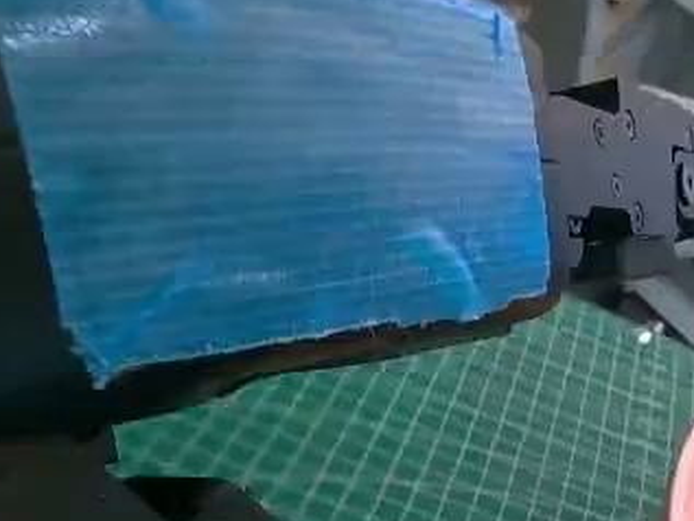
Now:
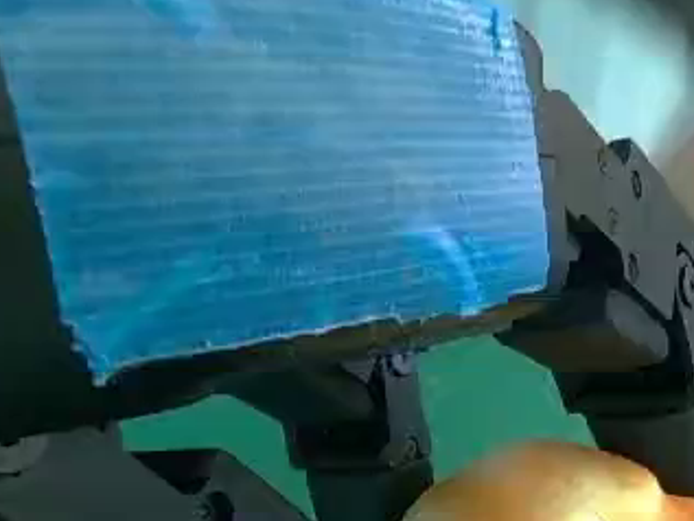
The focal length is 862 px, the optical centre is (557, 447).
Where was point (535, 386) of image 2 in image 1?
hidden
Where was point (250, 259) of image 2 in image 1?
on the gripper
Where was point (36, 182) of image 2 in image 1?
on the gripper
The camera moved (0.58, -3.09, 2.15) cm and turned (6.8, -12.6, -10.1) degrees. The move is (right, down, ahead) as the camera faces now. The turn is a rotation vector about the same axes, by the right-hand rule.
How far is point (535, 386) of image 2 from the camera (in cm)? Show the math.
In image 1: hidden, so can't triangulate
Depth ~ 37.0 cm
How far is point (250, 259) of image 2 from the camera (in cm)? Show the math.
In image 1: it moves with the camera, so can't triangulate
Depth ~ 6.1 cm
